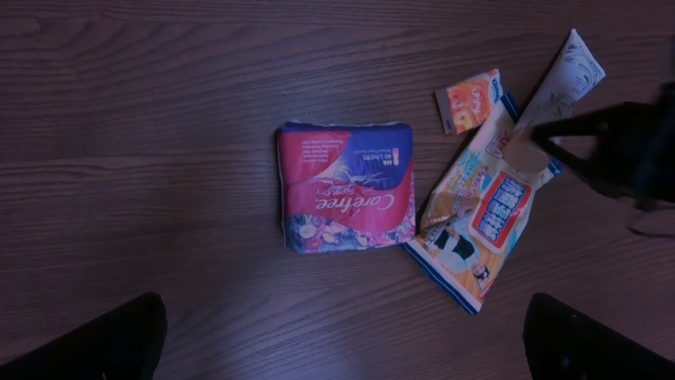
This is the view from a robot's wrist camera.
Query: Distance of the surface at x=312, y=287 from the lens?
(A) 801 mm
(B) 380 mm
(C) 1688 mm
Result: (B) 380 mm
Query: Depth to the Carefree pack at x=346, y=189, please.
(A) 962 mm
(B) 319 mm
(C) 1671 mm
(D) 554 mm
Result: (B) 319 mm
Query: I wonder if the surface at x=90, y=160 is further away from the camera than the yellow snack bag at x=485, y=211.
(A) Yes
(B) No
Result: (B) No
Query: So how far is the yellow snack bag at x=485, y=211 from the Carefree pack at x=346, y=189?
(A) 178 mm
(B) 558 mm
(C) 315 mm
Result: (A) 178 mm
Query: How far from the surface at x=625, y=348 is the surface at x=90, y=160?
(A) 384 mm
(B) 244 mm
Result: (A) 384 mm
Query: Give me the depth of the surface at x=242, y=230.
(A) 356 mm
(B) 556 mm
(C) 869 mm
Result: (A) 356 mm
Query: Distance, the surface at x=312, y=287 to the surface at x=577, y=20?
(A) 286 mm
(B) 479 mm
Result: (B) 479 mm
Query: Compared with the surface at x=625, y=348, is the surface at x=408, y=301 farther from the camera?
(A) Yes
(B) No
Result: (A) Yes
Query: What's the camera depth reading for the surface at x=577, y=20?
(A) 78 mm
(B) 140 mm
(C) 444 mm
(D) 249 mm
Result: (C) 444 mm
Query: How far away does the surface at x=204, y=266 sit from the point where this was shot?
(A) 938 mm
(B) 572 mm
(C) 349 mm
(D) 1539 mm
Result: (C) 349 mm
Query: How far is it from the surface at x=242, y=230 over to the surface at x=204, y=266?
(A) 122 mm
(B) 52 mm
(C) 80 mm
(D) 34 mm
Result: (B) 52 mm
